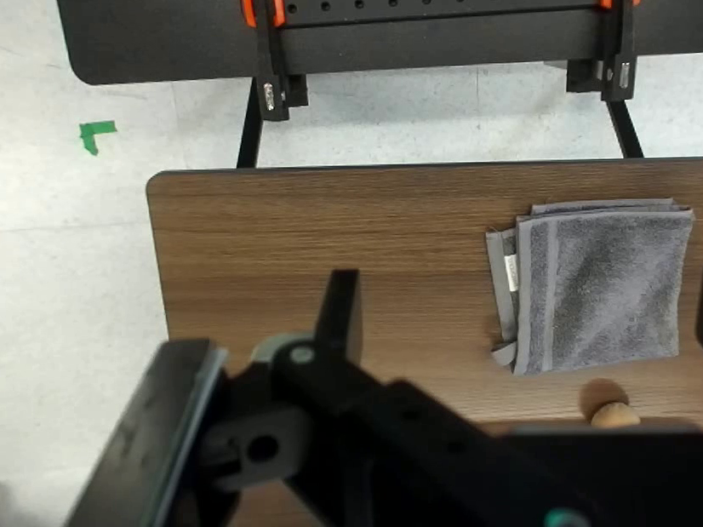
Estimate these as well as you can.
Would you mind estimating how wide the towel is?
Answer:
17.5 cm
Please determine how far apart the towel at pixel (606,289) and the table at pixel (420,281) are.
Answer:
18.2 cm
